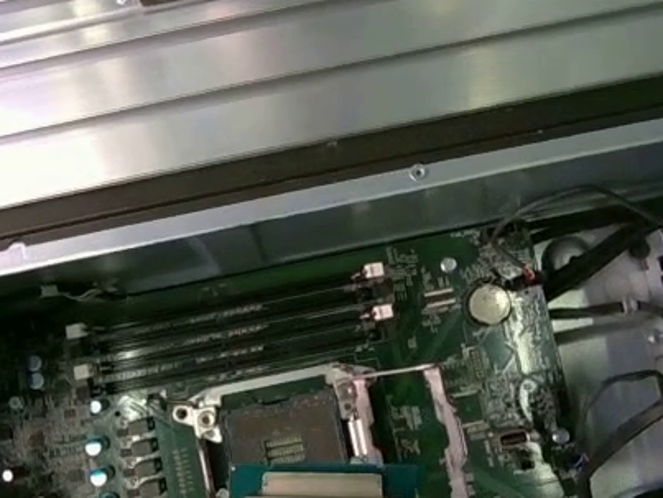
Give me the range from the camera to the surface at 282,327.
approximately 323 millimeters
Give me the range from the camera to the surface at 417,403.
approximately 322 millimeters
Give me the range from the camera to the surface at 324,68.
approximately 377 millimeters
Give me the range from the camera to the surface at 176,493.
approximately 308 millimeters
